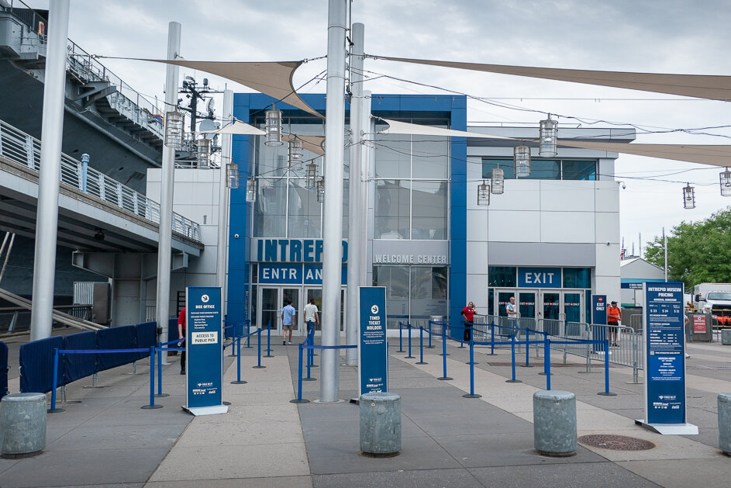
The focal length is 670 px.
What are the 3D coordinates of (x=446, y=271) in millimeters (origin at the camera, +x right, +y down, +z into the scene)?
(3710, 1234, 30646)

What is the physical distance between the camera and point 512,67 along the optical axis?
10565 mm

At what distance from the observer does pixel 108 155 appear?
43.6 metres

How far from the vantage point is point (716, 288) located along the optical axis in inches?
1779

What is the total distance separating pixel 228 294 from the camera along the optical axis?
3005 cm

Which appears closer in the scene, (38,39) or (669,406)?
(669,406)

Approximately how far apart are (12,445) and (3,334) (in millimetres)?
22338

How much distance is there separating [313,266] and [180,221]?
6.21 meters

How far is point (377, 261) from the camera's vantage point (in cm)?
3026

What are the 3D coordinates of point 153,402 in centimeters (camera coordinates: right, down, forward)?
(-377, 282, 1210)

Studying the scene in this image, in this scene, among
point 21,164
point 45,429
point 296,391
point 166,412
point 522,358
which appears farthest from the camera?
point 522,358

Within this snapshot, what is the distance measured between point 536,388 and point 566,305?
1811 centimetres

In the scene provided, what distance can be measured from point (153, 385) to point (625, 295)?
59461mm

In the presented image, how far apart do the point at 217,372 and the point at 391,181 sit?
20571 millimetres

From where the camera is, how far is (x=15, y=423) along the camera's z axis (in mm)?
8029

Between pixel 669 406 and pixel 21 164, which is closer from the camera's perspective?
pixel 669 406

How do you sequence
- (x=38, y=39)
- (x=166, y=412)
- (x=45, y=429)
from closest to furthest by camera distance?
(x=45, y=429) < (x=166, y=412) < (x=38, y=39)

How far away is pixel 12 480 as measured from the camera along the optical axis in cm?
705

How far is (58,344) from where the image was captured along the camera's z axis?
502 inches

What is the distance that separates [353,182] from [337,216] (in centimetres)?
590

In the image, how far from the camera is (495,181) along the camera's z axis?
20834mm

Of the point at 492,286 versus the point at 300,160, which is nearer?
the point at 300,160

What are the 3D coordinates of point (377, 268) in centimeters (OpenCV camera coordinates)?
(57, 109, 3057)
